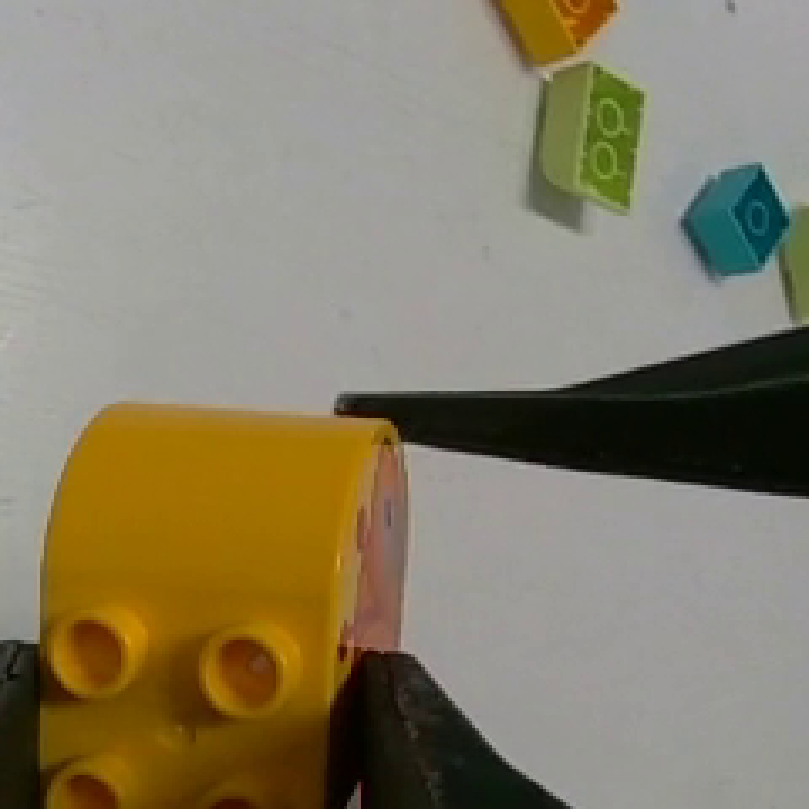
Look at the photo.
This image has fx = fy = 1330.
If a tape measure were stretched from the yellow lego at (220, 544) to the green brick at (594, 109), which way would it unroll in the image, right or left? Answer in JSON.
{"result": "right"}

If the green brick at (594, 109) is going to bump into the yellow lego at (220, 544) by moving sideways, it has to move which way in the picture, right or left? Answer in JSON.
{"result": "left"}

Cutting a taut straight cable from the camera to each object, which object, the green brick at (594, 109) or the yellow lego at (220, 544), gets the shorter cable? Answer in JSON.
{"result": "the yellow lego"}

